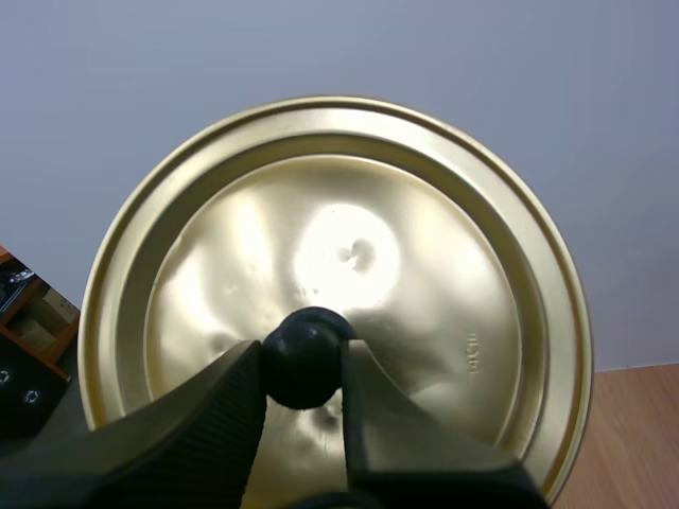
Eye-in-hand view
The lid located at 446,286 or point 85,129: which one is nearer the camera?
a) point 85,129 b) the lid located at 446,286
b) the lid located at 446,286

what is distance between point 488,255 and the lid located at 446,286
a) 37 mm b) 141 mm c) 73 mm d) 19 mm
d) 19 mm

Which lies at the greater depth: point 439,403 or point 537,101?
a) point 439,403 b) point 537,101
b) point 537,101

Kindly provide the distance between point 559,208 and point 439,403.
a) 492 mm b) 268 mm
b) 268 mm

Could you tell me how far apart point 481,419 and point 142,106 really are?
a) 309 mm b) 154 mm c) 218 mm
a) 309 mm

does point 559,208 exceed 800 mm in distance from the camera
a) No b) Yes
a) No

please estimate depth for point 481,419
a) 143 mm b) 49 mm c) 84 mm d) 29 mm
a) 143 mm

